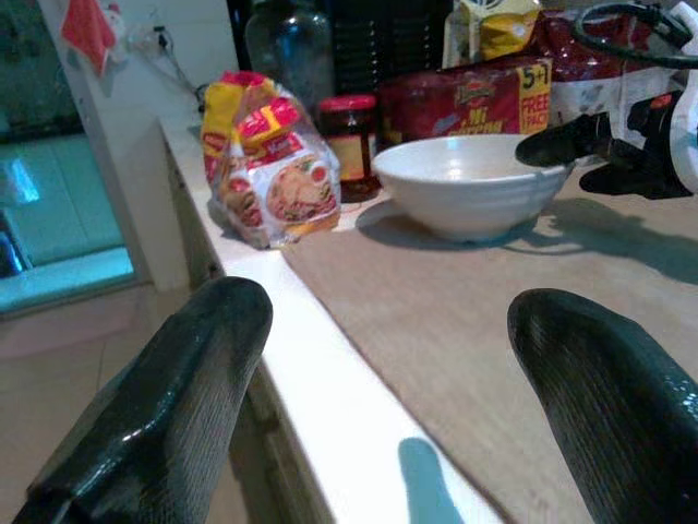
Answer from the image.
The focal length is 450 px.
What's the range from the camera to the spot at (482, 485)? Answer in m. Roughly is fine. Around 0.17m.
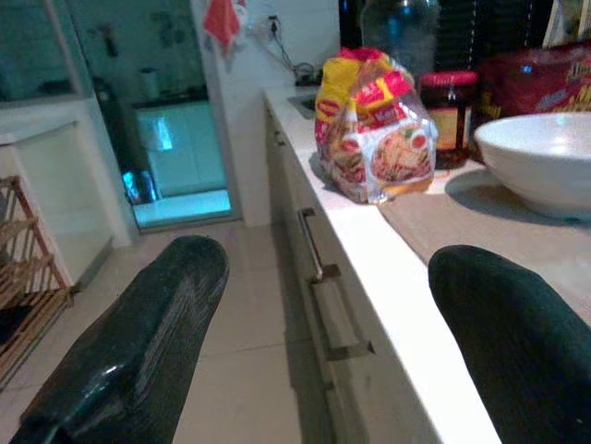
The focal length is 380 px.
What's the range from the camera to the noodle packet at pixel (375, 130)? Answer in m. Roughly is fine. Around 0.36m.
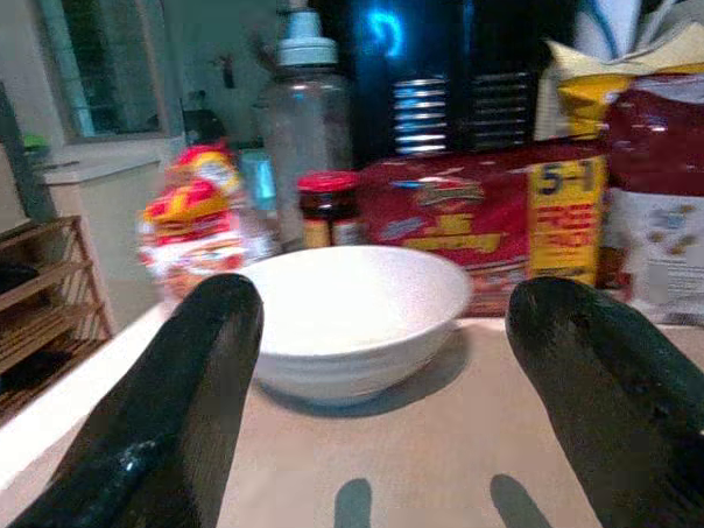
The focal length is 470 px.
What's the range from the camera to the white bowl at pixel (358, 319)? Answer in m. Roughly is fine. Around 0.32m.
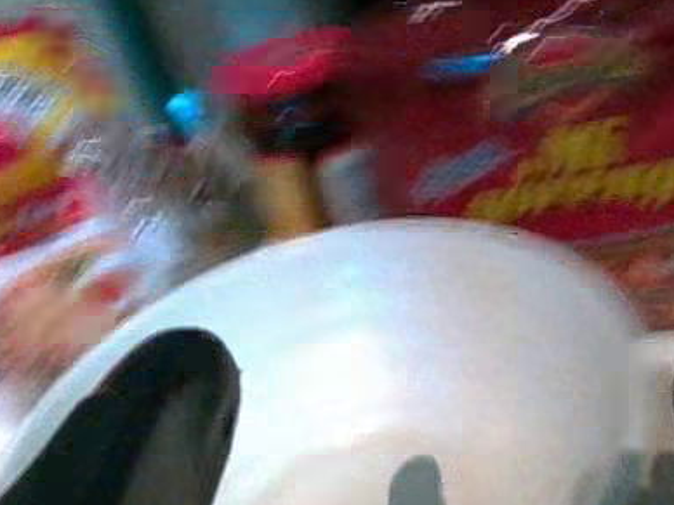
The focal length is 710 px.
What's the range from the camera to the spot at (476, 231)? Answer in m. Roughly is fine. Around 0.20m.
